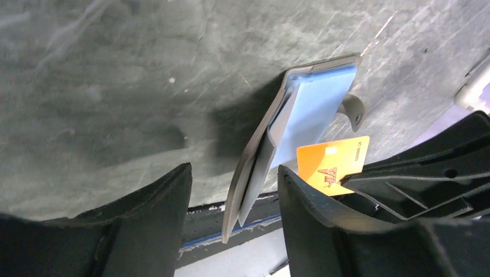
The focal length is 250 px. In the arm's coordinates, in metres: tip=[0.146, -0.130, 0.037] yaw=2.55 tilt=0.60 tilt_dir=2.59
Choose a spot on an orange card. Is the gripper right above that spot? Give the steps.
Orange card: at (330, 160)
Spot straight below the gripper: (207, 134)
Offset right in the picture: about 0.083 m
Offset up in the picture: about -0.039 m
Picture right, in the arm's axes = (cos(yaw), sin(yaw)) = (cos(2.55), sin(2.55)) = (-0.830, 0.558)
Picture up, in the arm's axes = (-sin(yaw), cos(yaw)) = (-0.558, -0.830)
Move = offset right * picture right + offset up * picture up = 0.083 * (-0.830, 0.558) + (-0.039) * (-0.558, -0.830) = (-0.047, 0.079) m
Goal = tip + move = (0.146, -0.130) + (-0.047, 0.079) = (0.099, -0.051) m
Length of the move = sqrt((-0.047)^2 + 0.079^2) = 0.092 m
Lined up (within 0.02 m)? 0.092 >= 0.02, so no
